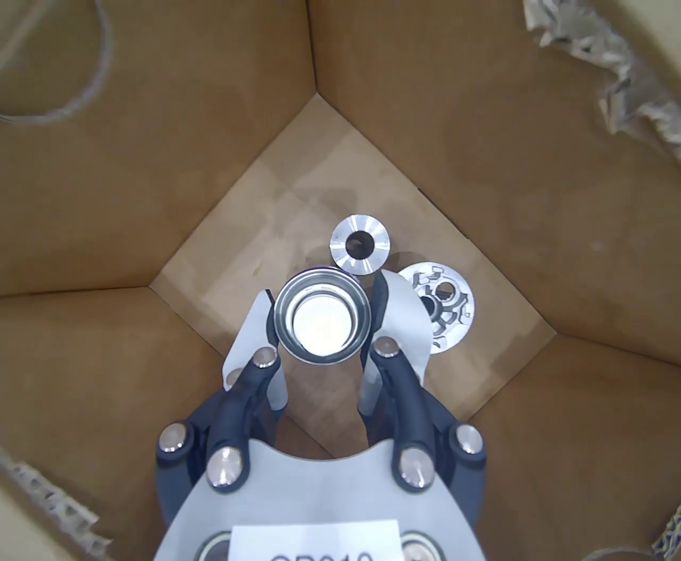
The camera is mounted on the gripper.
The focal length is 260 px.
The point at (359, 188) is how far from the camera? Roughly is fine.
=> 21 cm
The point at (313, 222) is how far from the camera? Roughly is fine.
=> 22 cm
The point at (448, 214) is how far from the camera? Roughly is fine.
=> 21 cm
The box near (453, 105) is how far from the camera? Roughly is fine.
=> 12 cm
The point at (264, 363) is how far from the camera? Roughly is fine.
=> 9 cm
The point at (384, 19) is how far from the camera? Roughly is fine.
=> 10 cm
